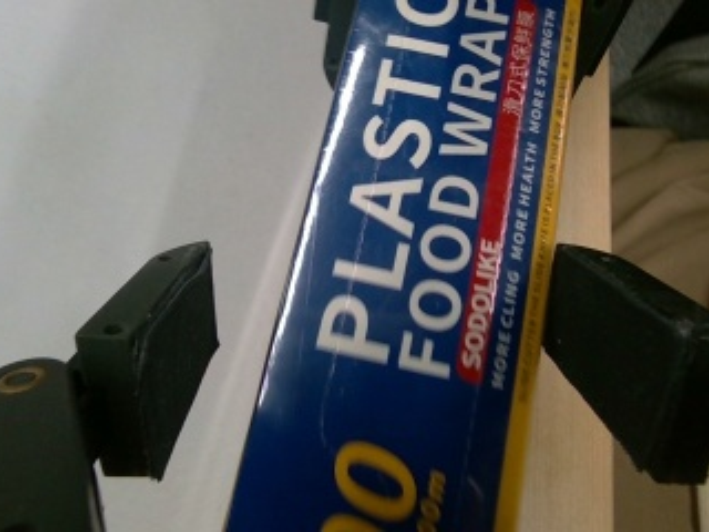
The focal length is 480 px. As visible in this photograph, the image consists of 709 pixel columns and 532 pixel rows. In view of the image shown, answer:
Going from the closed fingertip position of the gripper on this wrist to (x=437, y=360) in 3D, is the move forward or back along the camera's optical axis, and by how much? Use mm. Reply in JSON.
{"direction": "back", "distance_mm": 19}

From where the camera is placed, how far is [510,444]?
9.2 centimetres

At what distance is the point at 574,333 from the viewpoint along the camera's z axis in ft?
0.287

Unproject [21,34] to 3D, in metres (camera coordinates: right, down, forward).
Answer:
(-0.148, -0.103, 0.203)

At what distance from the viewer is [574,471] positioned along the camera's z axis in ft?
0.654

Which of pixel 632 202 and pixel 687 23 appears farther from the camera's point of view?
pixel 687 23

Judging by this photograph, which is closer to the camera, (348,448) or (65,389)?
(65,389)

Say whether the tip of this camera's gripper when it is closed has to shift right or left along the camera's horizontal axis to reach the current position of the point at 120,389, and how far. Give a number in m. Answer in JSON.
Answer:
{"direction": "left", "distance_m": 0.039}

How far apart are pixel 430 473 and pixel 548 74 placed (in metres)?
0.087

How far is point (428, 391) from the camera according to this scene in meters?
0.093

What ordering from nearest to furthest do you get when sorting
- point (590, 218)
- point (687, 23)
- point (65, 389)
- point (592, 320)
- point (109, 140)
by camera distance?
point (65, 389), point (592, 320), point (109, 140), point (590, 218), point (687, 23)

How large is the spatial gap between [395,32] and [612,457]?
0.195m

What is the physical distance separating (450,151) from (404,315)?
32 mm

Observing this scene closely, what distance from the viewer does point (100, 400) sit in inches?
2.67

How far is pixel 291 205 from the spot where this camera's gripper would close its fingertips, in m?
0.098

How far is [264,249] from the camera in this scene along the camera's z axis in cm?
19.4

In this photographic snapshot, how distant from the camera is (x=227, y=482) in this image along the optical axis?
0.172 m

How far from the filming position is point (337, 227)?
84 millimetres

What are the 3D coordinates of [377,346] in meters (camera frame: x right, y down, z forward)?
(0.004, 0.014, 0.083)

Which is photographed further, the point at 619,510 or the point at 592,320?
the point at 619,510

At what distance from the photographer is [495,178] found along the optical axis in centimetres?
10.2

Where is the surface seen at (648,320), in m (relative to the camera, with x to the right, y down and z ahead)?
(0.043, 0.008, 0.072)

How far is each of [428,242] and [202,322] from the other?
0.046 m

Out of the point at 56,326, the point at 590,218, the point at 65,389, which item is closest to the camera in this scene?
the point at 65,389

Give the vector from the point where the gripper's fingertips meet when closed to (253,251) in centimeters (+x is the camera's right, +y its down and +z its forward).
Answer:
(-4.6, -1.2, 8.0)

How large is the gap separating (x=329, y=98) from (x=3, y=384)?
0.592ft
